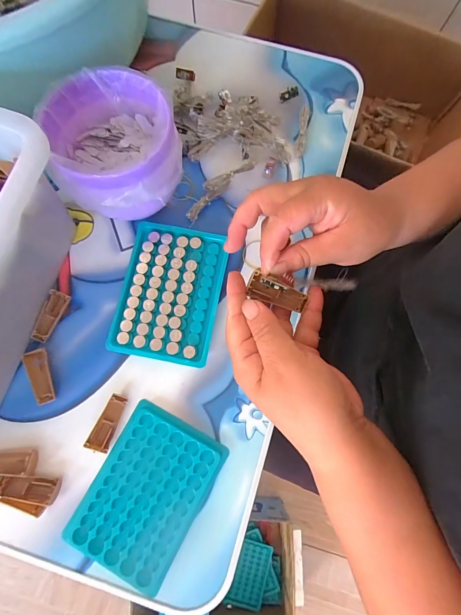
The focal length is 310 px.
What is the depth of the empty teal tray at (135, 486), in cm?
27.0
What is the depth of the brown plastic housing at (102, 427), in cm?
28.1
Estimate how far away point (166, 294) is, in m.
0.29
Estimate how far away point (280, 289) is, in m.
0.24
